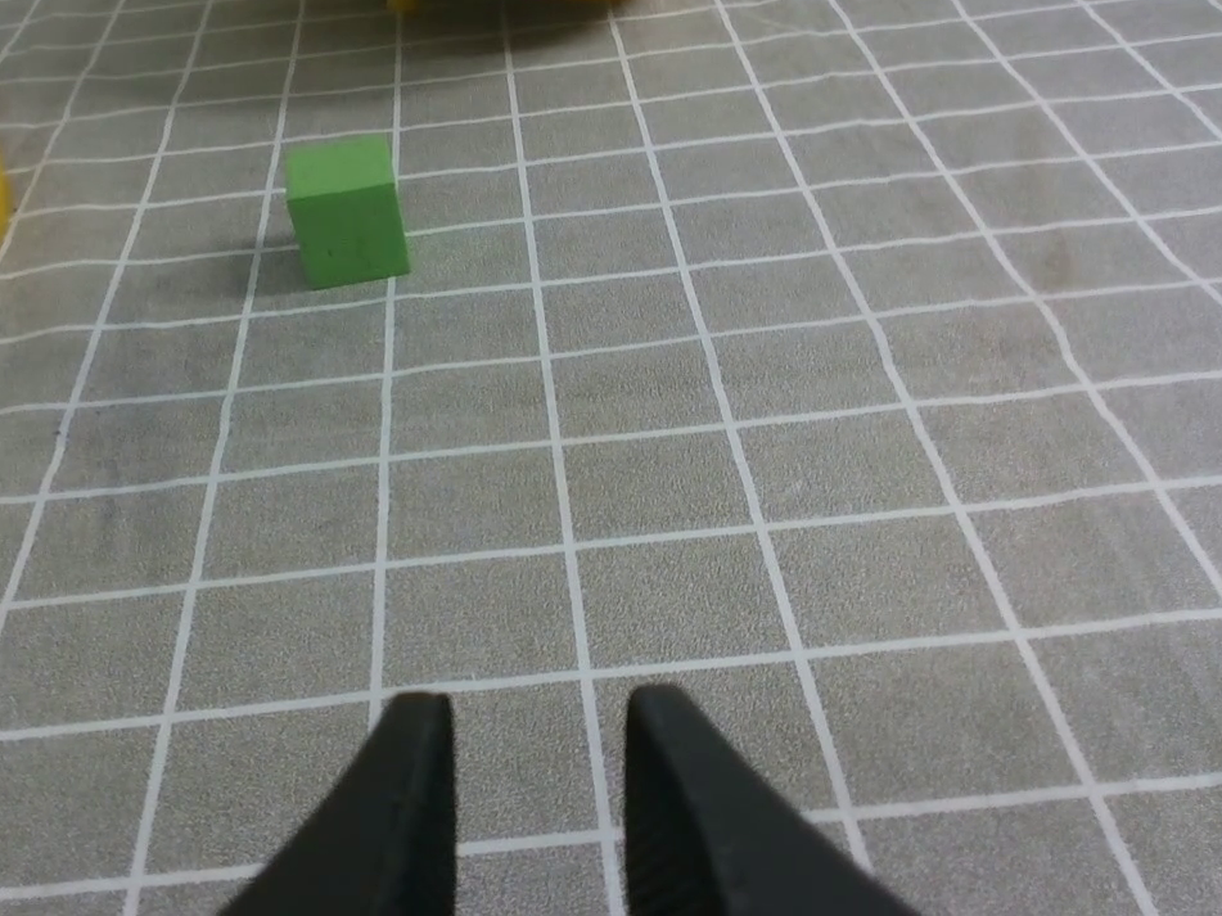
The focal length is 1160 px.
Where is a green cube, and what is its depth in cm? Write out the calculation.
Location: (339, 172)
Opposite edges: (332, 141), (356, 281)
Size in the image = √((356 - 332)² + (281 - 141)²) = 142 px
Physical size ≈ 4.9 cm
Distance from the camera = focal length · physical size / size in the image = 1160 · 4.9 / 142 = 40.0 cm
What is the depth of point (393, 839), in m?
0.086
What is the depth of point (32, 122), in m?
0.526
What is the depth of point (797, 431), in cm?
32.3
